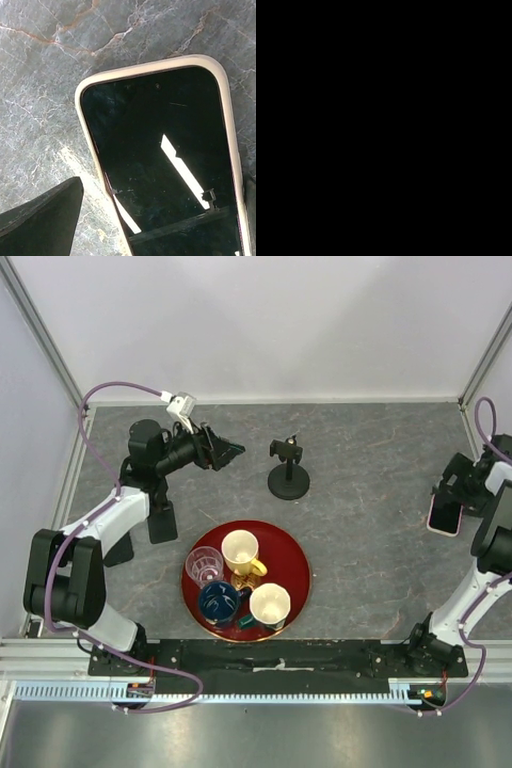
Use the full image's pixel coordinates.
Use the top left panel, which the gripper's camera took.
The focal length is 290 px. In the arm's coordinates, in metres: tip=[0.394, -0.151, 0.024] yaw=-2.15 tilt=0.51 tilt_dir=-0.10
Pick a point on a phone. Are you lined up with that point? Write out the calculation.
Phone: at (164, 180)
Where the gripper would land: (163, 182)
Offset right in the picture ≈ 0.000 m
Offset up in the picture ≈ 0.001 m
Picture right, in the arm's axes = (cos(yaw), sin(yaw)) = (cos(-2.15), sin(-2.15)) = (-0.547, -0.837)
Picture up, in the arm's axes = (-sin(yaw), cos(yaw)) = (0.837, -0.547)
Move = offset right · picture right + offset up · picture up = 0.000 · (-0.547, -0.837) + 0.001 · (0.837, -0.547) = (0.001, -0.001) m
New position = tip + move = (0.394, -0.151) + (0.001, -0.001) = (0.395, -0.152) m
Length of the move = √(0.001² + (-0.001)²) = 0.001 m
Lined up (within 0.02 m)? 0.001 < 0.02, so yes
